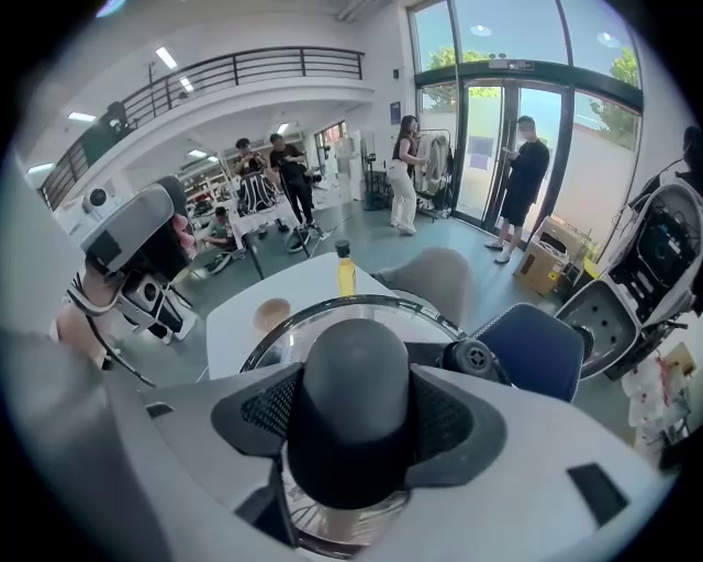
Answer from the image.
Q: Is the point at (x=360, y=216) set back farther from the camera than the point at (x=484, y=205)?
A: Yes
Q: What distance separates the point at (x=334, y=133) from the camera?
A: 4.75 m from the camera.
Q: need distance the point at (x=360, y=216) to the point at (x=493, y=186)
A: Estimated: 2.82 m.
Q: Find the depth of the point at (x=248, y=266).
A: Estimated at 2.56 m.
